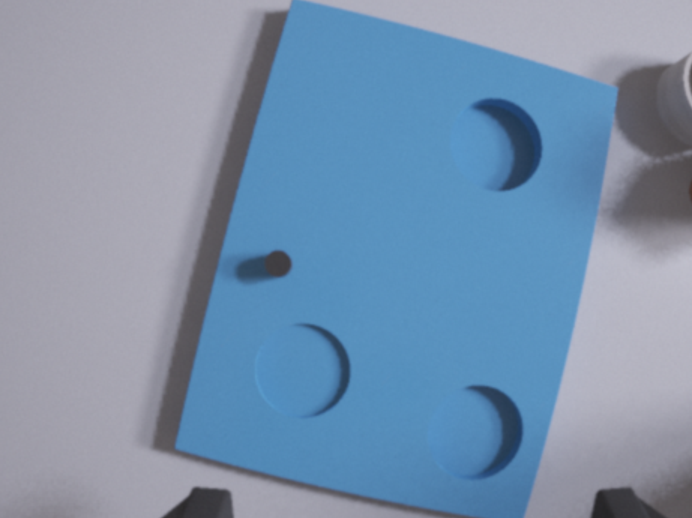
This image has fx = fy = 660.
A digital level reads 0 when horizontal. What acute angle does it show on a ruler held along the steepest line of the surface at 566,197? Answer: 0 degrees
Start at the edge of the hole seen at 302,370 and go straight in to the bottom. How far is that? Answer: 0.4 cm
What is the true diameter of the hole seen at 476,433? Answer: 4.1 cm
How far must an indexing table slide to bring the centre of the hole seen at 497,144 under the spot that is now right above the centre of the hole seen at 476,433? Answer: 12.2 cm
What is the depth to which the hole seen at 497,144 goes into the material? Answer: 1.1 cm
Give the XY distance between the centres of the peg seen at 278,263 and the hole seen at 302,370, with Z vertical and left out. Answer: 4.4 cm
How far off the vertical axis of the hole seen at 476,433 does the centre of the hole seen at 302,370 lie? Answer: 7.7 cm
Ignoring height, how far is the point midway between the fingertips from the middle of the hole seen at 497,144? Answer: 12.5 cm
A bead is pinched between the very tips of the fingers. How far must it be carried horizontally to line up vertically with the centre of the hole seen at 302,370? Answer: 3.1 cm
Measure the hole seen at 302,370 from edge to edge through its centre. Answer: 3.9 cm
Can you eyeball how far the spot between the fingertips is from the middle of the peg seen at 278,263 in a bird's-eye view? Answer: 7.0 cm
